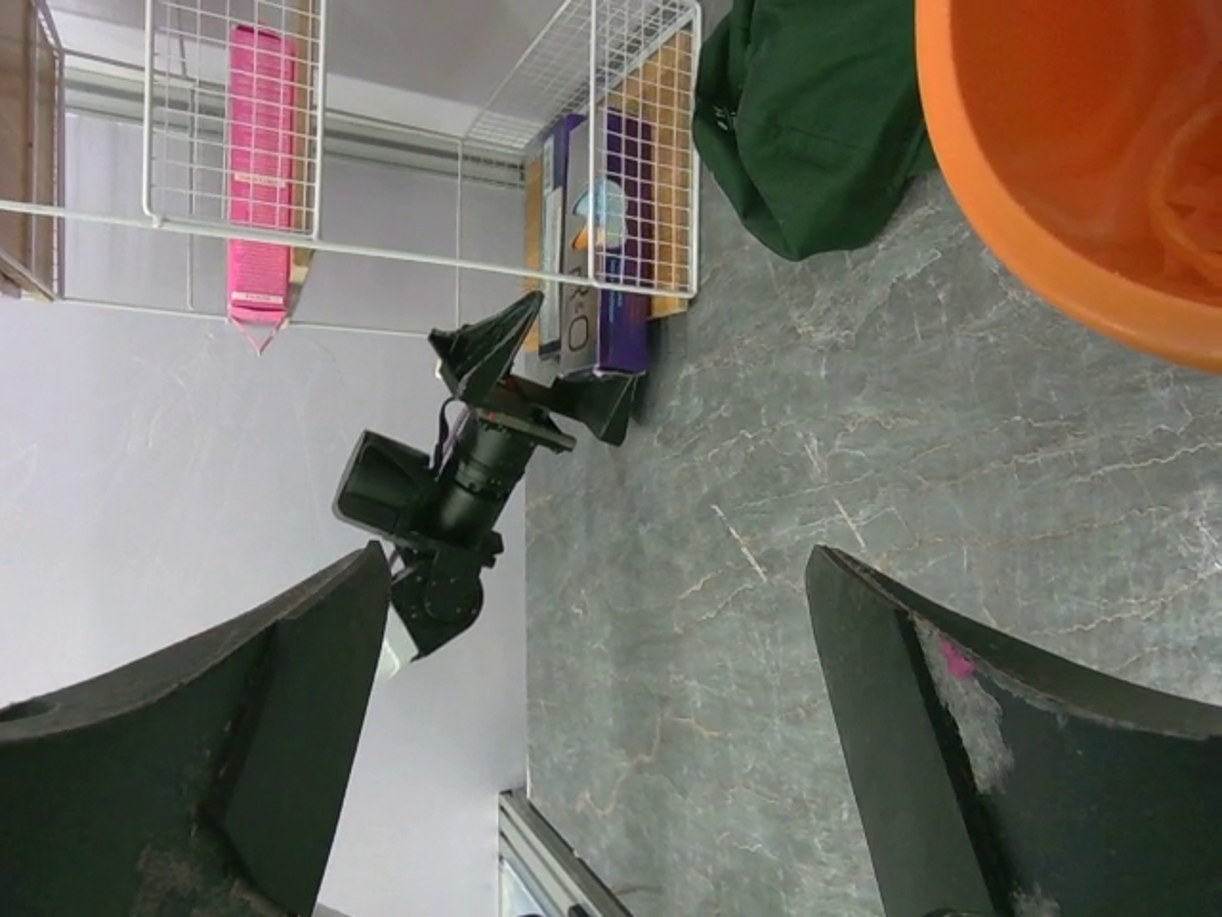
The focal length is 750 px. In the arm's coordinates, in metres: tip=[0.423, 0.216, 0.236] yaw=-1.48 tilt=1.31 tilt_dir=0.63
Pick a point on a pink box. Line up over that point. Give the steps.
Pink box: at (260, 52)
Spot straight below the gripper: (1182, 549)
Error right in the picture: about -0.308 m
Error up in the picture: about 0.286 m
Picture right, in the arm's axes = (cos(yaw), sin(yaw)) = (cos(-1.48), sin(-1.48)) = (0.091, -0.996)
Picture up, in the arm's axes = (-sin(yaw), cos(yaw)) = (0.996, 0.091)
Move = error right * picture right + error up * picture up = -0.308 * (0.091, -0.996) + 0.286 * (0.996, 0.091) = (0.257, 0.333) m
New position = tip + move = (0.423, 0.216) + (0.257, 0.333) = (0.680, 0.549) m
Length of the move = sqrt(0.257^2 + 0.333^2) = 0.421 m
Lined up before moving (within 0.02 m)? 0.421 >= 0.02, so no
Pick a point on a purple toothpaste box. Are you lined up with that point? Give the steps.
Purple toothpaste box: at (604, 323)
Spot straight below the gripper: (1182, 549)
Error right in the picture: about -0.327 m
Error up in the picture: about 0.159 m
Picture right, in the arm's axes = (cos(yaw), sin(yaw)) = (cos(-1.48), sin(-1.48)) = (0.091, -0.996)
Picture up, in the arm's axes = (-sin(yaw), cos(yaw)) = (0.996, 0.091)
Move = error right * picture right + error up * picture up = -0.327 * (0.091, -0.996) + 0.159 * (0.996, 0.091) = (0.129, 0.340) m
New position = tip + move = (0.423, 0.216) + (0.129, 0.340) = (0.552, 0.556) m
Length of the move = sqrt(0.129^2 + 0.340^2) = 0.364 m
Lined up (within 0.02 m)? 0.364 >= 0.02, so no
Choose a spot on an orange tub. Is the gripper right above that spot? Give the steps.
Orange tub: at (1075, 109)
Spot straight below the gripper: (1182, 549)
Error right in the picture: about 0.053 m, after correcting for the viewing angle (in raw pixels, the point is left of the landing spot)
Error up in the picture: about 0.090 m
Picture right, in the arm's axes = (cos(yaw), sin(yaw)) = (cos(-1.48), sin(-1.48)) = (0.091, -0.996)
Picture up, in the arm's axes = (-sin(yaw), cos(yaw)) = (0.996, 0.091)
Move = error right * picture right + error up * picture up = 0.053 * (0.091, -0.996) + 0.090 * (0.996, 0.091) = (0.094, -0.045) m
New position = tip + move = (0.423, 0.216) + (0.094, -0.045) = (0.517, 0.171) m
Length of the move = sqrt(0.094^2 + (-0.045)^2) = 0.104 m
Lined up (within 0.02 m)? 0.104 >= 0.02, so no
